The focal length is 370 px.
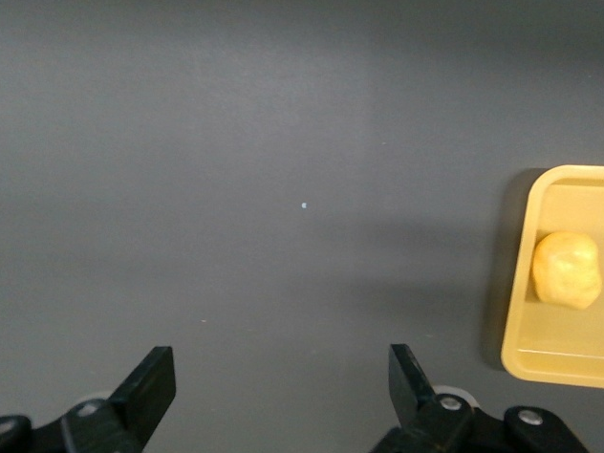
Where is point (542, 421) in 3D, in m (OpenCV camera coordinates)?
(0.062, 0.050, 0.093)

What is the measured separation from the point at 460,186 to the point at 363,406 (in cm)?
32.8

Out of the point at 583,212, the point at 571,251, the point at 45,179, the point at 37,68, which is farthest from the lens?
the point at 45,179

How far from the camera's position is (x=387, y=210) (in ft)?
1.495

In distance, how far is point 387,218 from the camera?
1.501ft

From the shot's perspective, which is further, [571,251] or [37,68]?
[37,68]

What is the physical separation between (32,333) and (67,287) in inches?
4.07

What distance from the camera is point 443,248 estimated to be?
0.457 meters

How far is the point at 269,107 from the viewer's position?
44.8 cm

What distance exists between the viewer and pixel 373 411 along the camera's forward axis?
517 mm

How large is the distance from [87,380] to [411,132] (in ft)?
1.943

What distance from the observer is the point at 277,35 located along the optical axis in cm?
43.0

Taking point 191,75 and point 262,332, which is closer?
point 191,75

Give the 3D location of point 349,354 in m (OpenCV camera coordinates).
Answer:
(0.065, 0.174, 0.503)

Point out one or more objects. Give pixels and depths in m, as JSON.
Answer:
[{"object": "tray", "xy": [522, 282], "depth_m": 0.424}, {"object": "potato", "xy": [567, 269], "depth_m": 0.392}]

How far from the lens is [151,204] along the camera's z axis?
1.619ft

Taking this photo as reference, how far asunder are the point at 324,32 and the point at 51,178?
1.335 feet

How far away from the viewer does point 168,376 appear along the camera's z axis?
14.7cm
